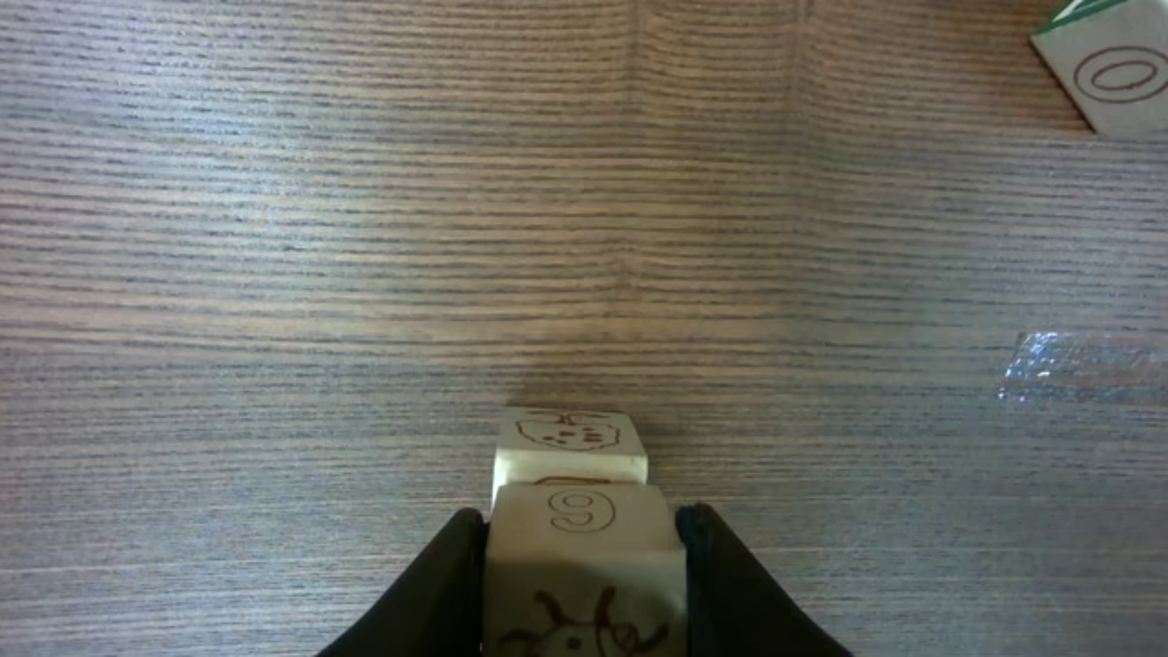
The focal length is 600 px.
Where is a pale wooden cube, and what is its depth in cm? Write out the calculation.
Pixel: (586, 550)
Opposite edges: (486, 571), (685, 571)
Size in pixels = 685 − 486 = 199 px
Actual size ≈ 2.7 cm
Distance from the camera = focal length × actual size / size in pixels = 600 × 2.7 / 199 = 8.1 cm
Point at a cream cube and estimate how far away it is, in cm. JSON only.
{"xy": [1101, 42], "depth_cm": 12.1}
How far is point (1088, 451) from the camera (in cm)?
15.6
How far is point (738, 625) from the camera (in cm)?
6.2
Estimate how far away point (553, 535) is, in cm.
8.2
